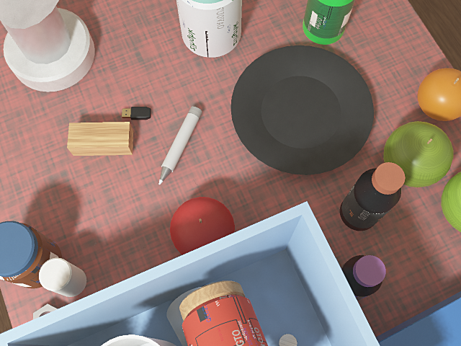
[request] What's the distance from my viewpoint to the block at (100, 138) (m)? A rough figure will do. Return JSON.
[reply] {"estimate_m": 0.67}
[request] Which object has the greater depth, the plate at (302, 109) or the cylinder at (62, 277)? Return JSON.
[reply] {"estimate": "plate"}
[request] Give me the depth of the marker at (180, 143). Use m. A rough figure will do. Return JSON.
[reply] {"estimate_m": 0.68}
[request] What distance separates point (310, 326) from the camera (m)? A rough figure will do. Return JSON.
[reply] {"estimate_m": 0.62}
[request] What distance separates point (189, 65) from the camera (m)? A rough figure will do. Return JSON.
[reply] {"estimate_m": 0.74}
